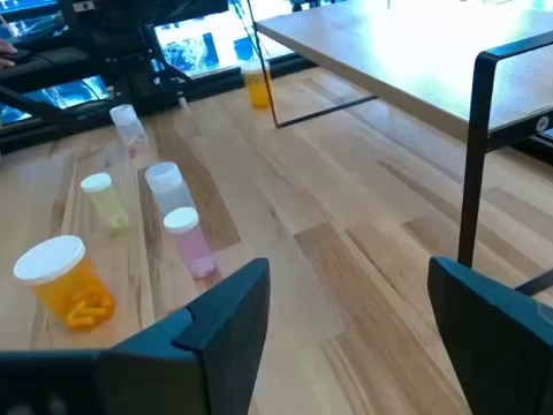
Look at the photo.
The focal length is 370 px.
Give me the depth of the surface at column 248, row 325.
a: 3.2 inches
b: 6.1 inches
Answer: a
I want to know how far the surface at column 225, row 214 is from the camera.
a: 16.0 inches
b: 10.2 inches
Answer: a
Looking at this photo, would you say the surface at column 250, row 74 is nearer to the camera than the surface at column 99, row 188?
a: Yes
b: No
Answer: b
Does the surface at column 485, row 220 appear closer to the camera than the surface at column 23, row 293 in this picture?
a: No
b: Yes
Answer: b
Looking at this photo, what's the depth of the surface at column 345, row 292?
a: 22.7 inches
b: 11.3 inches
Answer: b
Measure how far the surface at column 225, row 214 and the surface at column 99, row 188 are from each other.
a: 7.6 inches
b: 12.0 inches
c: 3.1 inches
d: 4.8 inches
Answer: d
distance the surface at column 23, row 293 and the surface at column 248, row 325
a: 54.8 inches
b: 14.4 inches
c: 35.1 inches
d: 22.5 inches
Answer: b
